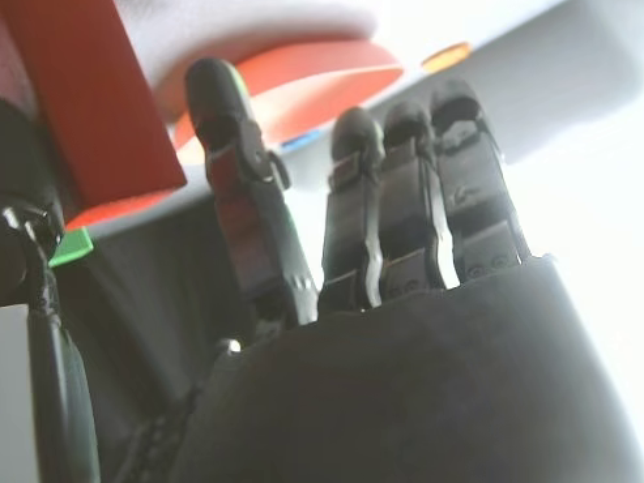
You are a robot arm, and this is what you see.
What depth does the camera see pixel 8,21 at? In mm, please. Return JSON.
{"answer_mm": 93}
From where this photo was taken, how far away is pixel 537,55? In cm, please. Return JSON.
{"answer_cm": 37.0}
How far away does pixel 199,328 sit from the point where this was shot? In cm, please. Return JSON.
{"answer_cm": 78.4}
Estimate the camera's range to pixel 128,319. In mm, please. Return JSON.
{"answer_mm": 715}
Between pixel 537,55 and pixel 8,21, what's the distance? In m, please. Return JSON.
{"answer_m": 0.392}
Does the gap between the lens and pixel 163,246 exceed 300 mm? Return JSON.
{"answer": true}
